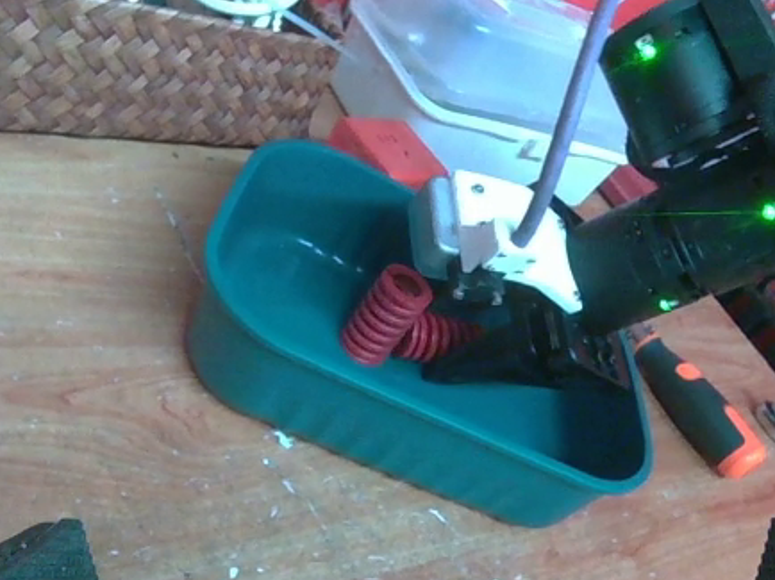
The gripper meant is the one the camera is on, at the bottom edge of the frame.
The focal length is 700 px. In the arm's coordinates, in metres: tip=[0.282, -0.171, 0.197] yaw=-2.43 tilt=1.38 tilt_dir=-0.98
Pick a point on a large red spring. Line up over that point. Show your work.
Large red spring: at (397, 298)
Going straight down, the gripper lands: below the image
Error right in the image ≈ 0.053 m
Error up in the image ≈ 0.228 m
Image right, in the arm's axes = (cos(yaw), sin(yaw)) = (cos(-2.43), sin(-2.43)) = (-0.757, -0.653)
Image up, in the arm's axes = (-sin(yaw), cos(yaw)) = (0.653, -0.757)
Move = error right × image right + error up × image up = 0.053 × (-0.757, -0.653) + 0.228 × (0.653, -0.757) = (0.109, -0.207) m
Target = tip + move = (0.282, -0.171) + (0.109, -0.207) = (0.391, -0.378) m
Distance to move = √(0.109² + (-0.207)²) = 0.234 m
Lined up before the move (within 0.02 m)? 0.234 ≥ 0.02, so no
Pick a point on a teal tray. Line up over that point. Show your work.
Teal tray: at (309, 223)
Going straight down, the gripper lands: below the image
Error right in the image ≈ 0.006 m
Error up in the image ≈ 0.302 m
Image right, in the arm's axes = (cos(yaw), sin(yaw)) = (cos(-2.43), sin(-2.43)) = (-0.757, -0.653)
Image up, in the arm's axes = (-sin(yaw), cos(yaw)) = (0.653, -0.757)
Move = error right × image right + error up × image up = 0.006 × (-0.757, -0.653) + 0.302 × (0.653, -0.757) = (0.193, -0.233) m
Target = tip + move = (0.282, -0.171) + (0.193, -0.233) = (0.475, -0.404) m
Distance to move = √(0.193² + (-0.233)²) = 0.303 m
Lined up before the move (within 0.02 m)? 0.303 ≥ 0.02, so no
